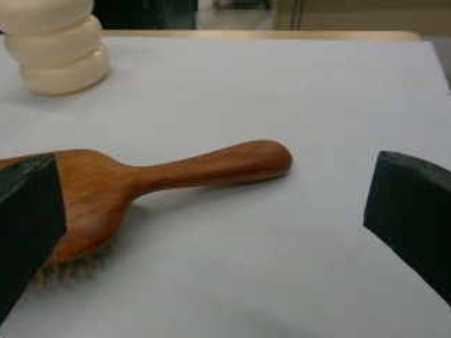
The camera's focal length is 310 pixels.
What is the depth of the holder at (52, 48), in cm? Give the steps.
True size ≈ 9.9 cm
Edge pixels: (6, 47), (104, 47)
Apparent size = 104 - 6 = 98 px
Depth = focal length * true size / apparent size = 310 * 9.9 / 98 = 31.3 cm
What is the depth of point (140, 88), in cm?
32.9
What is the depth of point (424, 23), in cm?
118.0
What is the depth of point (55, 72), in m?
0.319
